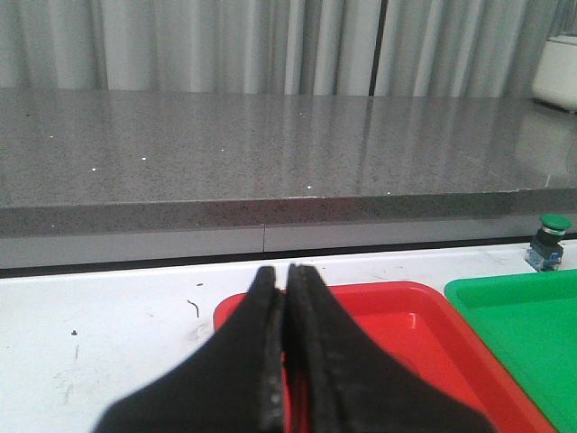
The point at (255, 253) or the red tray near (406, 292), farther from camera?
The point at (255, 253) sits farther back.
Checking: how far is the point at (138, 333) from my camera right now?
It's 48cm away.
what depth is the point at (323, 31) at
I'd estimate 116cm.
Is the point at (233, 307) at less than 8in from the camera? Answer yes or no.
no
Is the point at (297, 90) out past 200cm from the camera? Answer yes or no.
no
